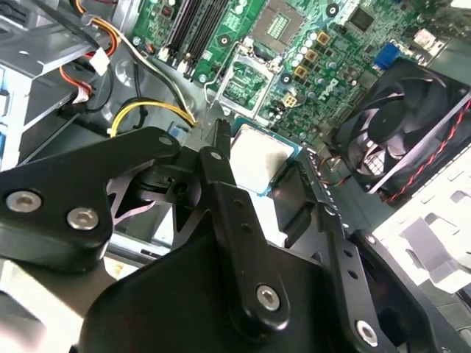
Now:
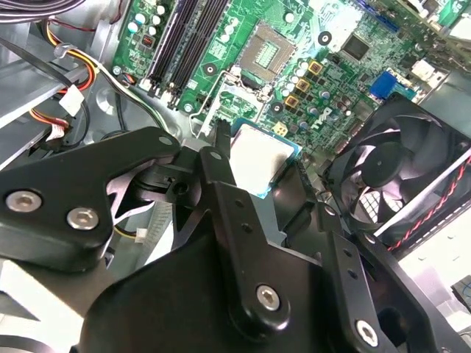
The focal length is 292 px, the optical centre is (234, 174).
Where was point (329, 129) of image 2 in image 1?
[335, 100]
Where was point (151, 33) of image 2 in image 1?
[170, 4]
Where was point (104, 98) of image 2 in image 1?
[122, 70]
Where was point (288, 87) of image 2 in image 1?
[298, 58]
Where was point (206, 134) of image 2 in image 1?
[220, 104]
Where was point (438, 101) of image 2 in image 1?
[439, 67]
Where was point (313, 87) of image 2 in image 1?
[320, 58]
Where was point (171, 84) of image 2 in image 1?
[188, 55]
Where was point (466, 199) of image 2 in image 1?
[465, 144]
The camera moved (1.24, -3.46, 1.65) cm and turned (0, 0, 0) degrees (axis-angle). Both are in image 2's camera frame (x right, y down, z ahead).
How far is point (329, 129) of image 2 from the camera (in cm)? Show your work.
In image 1: (335, 100)
Lens distortion: small
Corrected for the turn = (335, 100) rotated by (0, 0, 0) degrees = (335, 100)
Disparity in y = 100 - 129 = -29 px
Pixels from centre = 100 - 174 = -74 px
Depth = (focal length · move down - pixels from centre · move ahead) / disparity = (292 · (-3.46) - (-74) · 1.65) / (-29) = (-1010.32 - (-122.1)) / (-29) = -888.22 / (-29) = 30.6 cm
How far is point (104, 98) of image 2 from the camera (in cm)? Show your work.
In image 1: (122, 70)
Lens distortion: small
Corrected for the turn = (122, 70) rotated by (0, 0, 0) degrees = (122, 70)
Disparity in y = 70 - 98 = -28 px
Pixels from centre = 70 - 174 = -104 px
Depth = (focal length · move down - pixels from centre · move ahead) / disparity = (292 · (-3.46) - (-104) · 1.65) / (-28) = (-1010.32 - (-171.6)) / (-28) = -838.72 / (-28) = 30.0 cm
